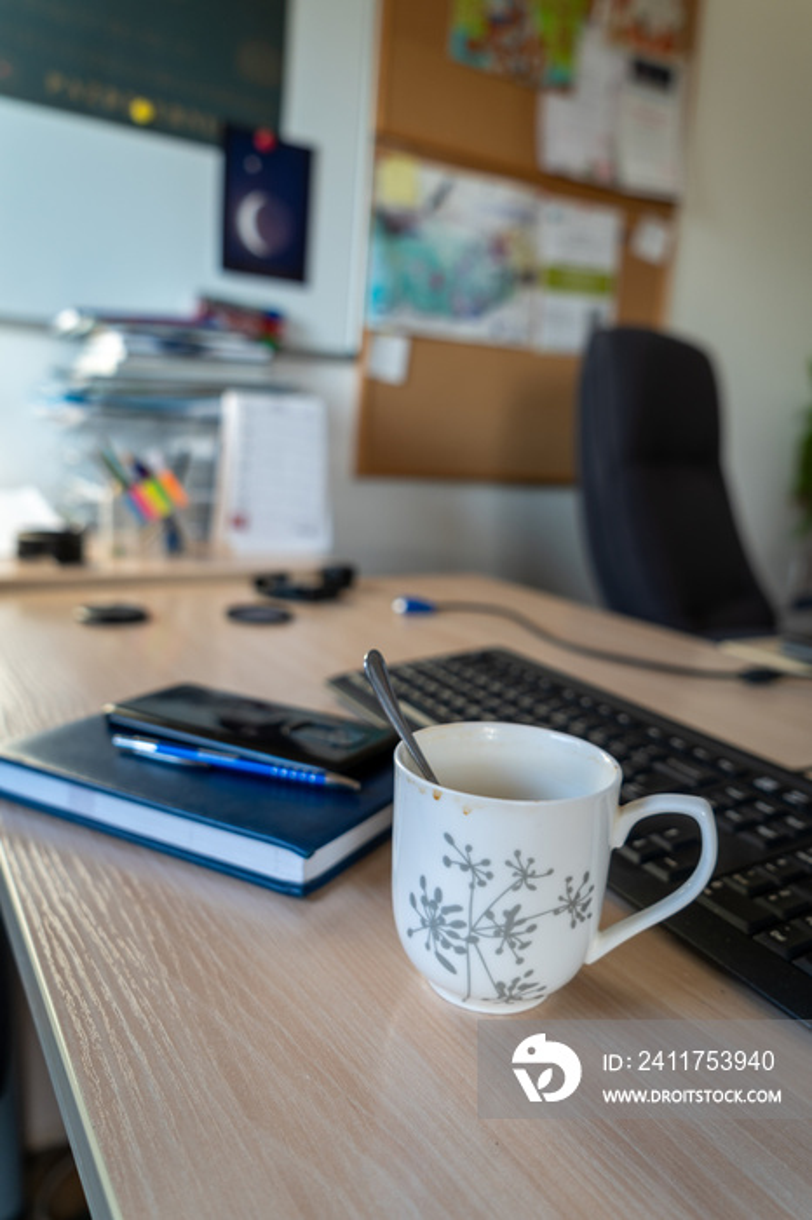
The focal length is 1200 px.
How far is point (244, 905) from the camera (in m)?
0.556
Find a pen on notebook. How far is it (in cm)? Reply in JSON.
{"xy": [230, 762], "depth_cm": 62.2}
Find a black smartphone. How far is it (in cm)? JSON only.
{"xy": [255, 729], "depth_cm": 65.1}
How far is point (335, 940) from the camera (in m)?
0.534
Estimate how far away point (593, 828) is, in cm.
46.8
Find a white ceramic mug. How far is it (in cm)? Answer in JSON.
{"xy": [514, 861], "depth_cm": 45.8}
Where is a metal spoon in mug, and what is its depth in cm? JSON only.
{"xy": [394, 710], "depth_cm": 49.5}
